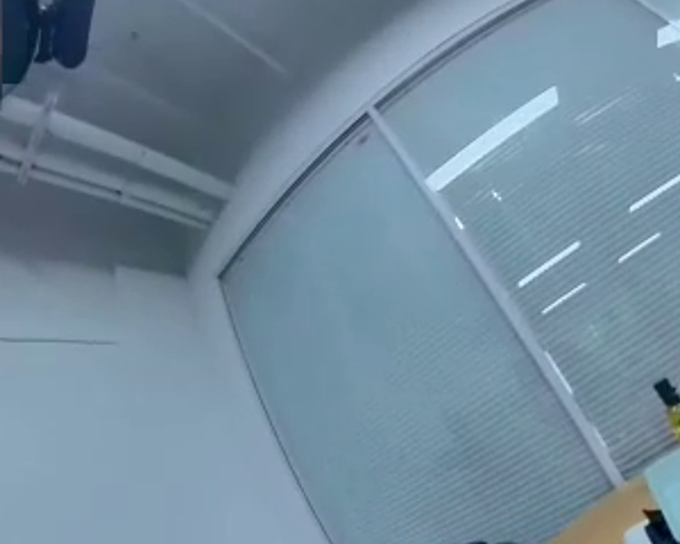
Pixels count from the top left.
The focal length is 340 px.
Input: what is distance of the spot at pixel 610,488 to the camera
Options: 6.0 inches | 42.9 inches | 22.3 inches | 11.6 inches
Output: 22.3 inches
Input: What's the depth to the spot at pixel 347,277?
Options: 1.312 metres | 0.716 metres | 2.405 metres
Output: 1.312 metres
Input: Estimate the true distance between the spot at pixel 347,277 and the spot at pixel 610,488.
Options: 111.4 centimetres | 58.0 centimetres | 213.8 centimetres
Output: 111.4 centimetres
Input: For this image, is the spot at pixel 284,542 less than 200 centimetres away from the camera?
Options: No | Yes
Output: Yes
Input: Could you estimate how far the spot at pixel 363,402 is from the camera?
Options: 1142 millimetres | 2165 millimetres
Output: 1142 millimetres
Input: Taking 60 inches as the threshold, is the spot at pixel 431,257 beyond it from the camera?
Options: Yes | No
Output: No
